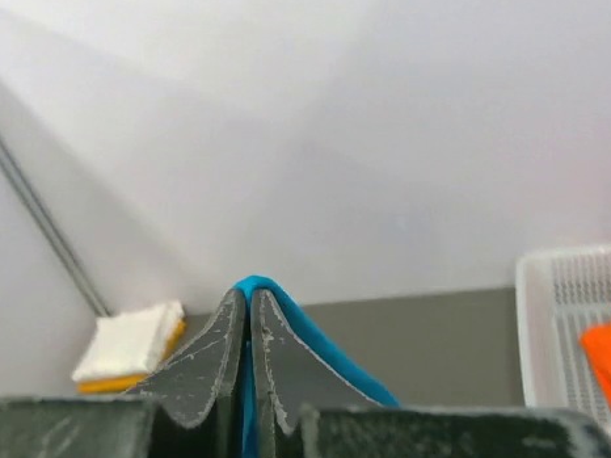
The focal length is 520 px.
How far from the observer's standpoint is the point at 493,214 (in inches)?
36.00

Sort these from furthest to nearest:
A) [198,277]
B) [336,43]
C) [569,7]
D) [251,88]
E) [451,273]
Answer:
[198,277] → [451,273] → [251,88] → [336,43] → [569,7]

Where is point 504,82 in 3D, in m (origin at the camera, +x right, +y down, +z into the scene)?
(0.295, -0.219, 0.788)

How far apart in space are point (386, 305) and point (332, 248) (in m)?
0.156

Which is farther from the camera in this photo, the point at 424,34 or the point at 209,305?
the point at 209,305

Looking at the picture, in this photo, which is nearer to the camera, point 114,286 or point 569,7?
point 569,7

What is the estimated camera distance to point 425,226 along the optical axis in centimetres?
95.6

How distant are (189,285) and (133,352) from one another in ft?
0.642

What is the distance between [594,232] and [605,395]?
0.285 metres

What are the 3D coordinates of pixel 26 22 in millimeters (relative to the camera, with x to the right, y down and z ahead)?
(-504, -374, 883)

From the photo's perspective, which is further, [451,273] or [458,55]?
[451,273]

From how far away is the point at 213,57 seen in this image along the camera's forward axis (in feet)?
2.803

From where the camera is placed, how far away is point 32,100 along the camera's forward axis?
0.974m

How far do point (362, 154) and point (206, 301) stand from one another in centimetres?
52.6

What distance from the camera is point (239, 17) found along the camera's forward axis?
810mm

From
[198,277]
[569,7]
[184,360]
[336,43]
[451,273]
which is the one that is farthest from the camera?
[198,277]

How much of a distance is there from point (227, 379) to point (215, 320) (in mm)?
31

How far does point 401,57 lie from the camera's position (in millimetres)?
797

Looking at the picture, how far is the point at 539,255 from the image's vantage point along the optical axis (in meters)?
0.874

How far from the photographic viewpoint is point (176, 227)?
42.56 inches

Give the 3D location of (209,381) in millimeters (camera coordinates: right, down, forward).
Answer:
(-15, 24, 80)

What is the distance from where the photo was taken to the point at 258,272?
1101 mm

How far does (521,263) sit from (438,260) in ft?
0.523
